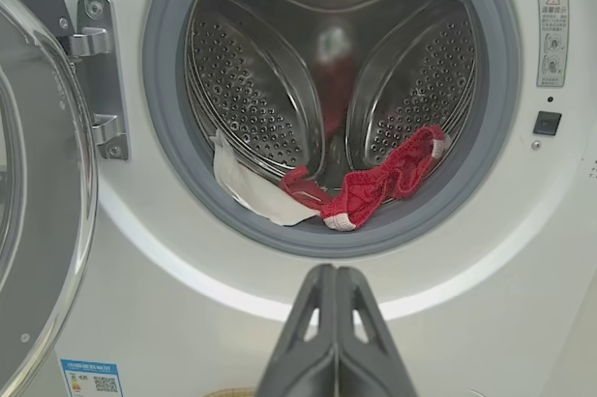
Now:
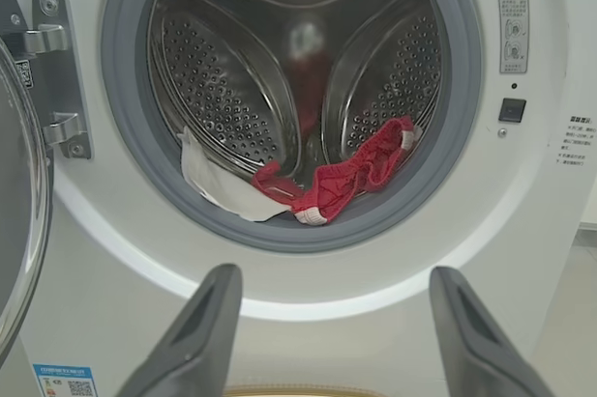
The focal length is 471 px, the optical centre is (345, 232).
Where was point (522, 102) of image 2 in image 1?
[557, 116]
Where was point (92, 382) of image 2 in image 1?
[117, 379]
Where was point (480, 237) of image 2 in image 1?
[509, 248]
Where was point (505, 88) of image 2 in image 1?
[541, 101]
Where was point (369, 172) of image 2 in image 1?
[397, 179]
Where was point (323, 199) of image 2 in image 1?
[352, 205]
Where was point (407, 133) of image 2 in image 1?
[438, 142]
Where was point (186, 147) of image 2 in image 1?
[219, 150]
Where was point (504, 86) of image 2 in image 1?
[540, 99]
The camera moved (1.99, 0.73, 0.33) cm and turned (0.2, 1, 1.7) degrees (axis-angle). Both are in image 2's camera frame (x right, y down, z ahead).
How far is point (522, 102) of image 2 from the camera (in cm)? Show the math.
In image 1: (557, 116)
Lens distortion: small
With the camera's turn undone = (557, 116) rotated by (-0.2, -1, -1.7) degrees = (544, 113)
Parallax in x = 544 - 522 = 22 px
Pixels from centre = 544 - 345 = 199 px
Depth = (focal length * move right - pixels from centre * move ahead) / parallax = (471 * 1.99 - 199 * 0.33) / 22 = (937.29 - 65.67) / 22 = 871.62 / 22 = 39.6 cm
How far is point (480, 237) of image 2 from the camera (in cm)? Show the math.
In image 1: (509, 248)
Lens distortion: small
With the camera's turn undone = (509, 248) rotated by (-0.2, -1, -1.7) degrees = (500, 245)
Parallax in x = 500 - 480 = 20 px
Pixels from centre = 500 - 345 = 155 px
Depth = (focal length * move right - pixels from centre * move ahead) / parallax = (471 * 1.99 - 155 * 0.33) / 20 = (937.29 - 51.15) / 20 = 886.14 / 20 = 44.3 cm
